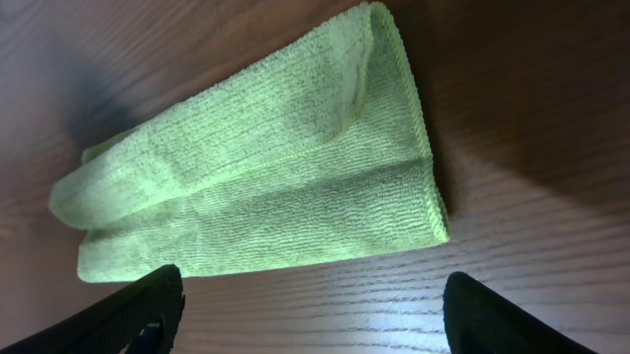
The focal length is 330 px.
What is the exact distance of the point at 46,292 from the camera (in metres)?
0.378

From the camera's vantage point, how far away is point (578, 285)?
5.08 inches

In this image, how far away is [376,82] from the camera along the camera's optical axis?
14.5cm

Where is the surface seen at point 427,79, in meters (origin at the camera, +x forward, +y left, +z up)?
(0.150, -0.052, 0.045)

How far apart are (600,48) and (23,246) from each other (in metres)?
0.566

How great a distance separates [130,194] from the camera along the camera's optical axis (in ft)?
0.752

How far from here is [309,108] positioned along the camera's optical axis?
153 mm

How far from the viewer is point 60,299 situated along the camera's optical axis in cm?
36.1

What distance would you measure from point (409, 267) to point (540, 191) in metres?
0.067

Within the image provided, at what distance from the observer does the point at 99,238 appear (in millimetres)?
266

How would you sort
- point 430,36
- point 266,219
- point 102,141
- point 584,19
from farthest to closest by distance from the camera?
point 102,141
point 266,219
point 430,36
point 584,19

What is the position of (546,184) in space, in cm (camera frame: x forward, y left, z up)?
(13.1, -9.4, -0.3)

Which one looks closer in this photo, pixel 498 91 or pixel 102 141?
pixel 498 91

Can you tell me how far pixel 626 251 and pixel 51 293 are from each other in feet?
1.647

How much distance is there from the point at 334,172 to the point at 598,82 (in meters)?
0.110

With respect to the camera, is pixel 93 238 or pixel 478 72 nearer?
pixel 478 72

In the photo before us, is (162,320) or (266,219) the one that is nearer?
(162,320)

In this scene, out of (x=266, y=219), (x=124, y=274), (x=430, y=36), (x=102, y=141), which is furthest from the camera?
(x=102, y=141)

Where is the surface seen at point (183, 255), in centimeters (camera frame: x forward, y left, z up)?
(21.8, 8.9, -5.3)

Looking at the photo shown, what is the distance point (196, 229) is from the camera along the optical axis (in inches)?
8.39

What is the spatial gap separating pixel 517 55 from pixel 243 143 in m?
0.134

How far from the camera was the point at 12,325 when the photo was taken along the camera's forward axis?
0.438m

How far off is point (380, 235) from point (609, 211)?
8.6 cm
